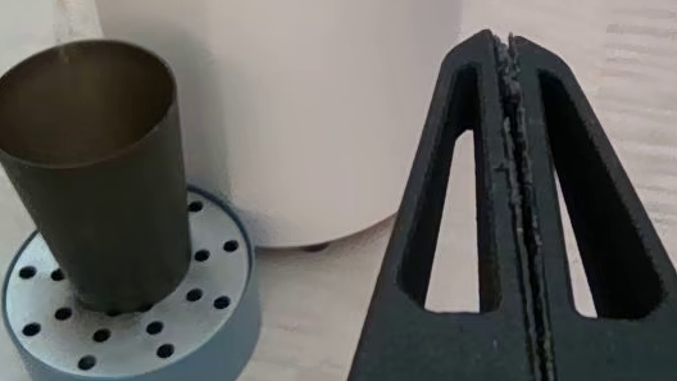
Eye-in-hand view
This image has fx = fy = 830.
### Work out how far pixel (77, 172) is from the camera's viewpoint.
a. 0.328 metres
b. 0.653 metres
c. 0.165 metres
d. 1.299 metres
a.

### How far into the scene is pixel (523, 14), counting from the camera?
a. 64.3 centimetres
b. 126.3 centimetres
a.

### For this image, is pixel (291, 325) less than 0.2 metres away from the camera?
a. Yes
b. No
b.

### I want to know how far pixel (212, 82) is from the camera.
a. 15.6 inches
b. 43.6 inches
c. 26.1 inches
a.

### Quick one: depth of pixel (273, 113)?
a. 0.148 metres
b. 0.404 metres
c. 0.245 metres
b.

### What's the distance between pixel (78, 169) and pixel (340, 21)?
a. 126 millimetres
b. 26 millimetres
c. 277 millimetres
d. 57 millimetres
a.

